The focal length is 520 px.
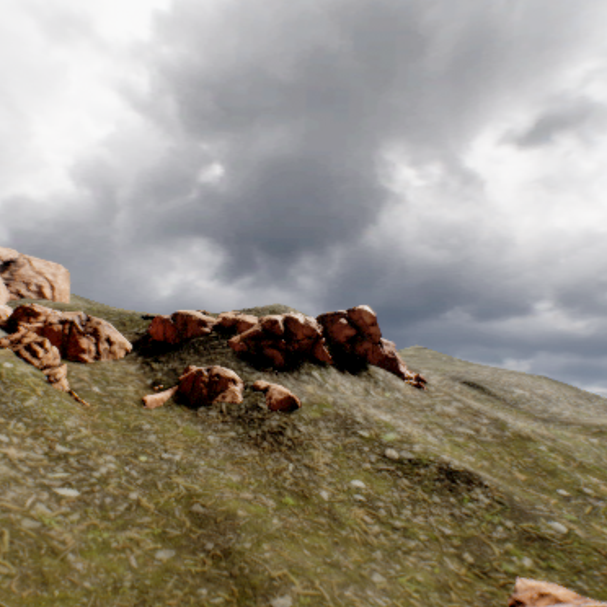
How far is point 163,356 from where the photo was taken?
58.8 meters

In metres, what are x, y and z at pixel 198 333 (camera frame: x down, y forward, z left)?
(3.61, 62.07, 12.76)

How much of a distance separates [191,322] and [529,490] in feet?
127

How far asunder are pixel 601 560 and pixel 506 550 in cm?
629

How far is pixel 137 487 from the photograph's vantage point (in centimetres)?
3532

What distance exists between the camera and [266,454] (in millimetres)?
42596

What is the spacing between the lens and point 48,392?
1680 inches

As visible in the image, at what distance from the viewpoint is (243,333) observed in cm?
5880

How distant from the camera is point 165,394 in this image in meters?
50.4

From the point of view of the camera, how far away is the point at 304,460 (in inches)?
1666

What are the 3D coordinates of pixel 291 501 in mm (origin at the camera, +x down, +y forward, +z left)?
(13750, 37072, 984)

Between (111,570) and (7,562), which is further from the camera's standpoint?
(111,570)

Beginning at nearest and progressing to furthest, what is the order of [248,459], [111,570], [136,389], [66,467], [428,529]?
[111,570]
[66,467]
[428,529]
[248,459]
[136,389]

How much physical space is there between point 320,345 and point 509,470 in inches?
875

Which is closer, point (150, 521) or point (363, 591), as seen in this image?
point (363, 591)

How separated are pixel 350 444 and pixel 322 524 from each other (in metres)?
11.1

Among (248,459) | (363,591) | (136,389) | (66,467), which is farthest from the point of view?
(136,389)

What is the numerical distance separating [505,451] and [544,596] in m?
20.9

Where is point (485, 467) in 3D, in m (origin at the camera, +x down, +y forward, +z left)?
(14.39, 47.85, -15.83)

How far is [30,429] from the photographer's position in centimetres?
3730

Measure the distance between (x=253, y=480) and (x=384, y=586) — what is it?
11777mm

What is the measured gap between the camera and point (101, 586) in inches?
1040

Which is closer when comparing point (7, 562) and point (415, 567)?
point (7, 562)
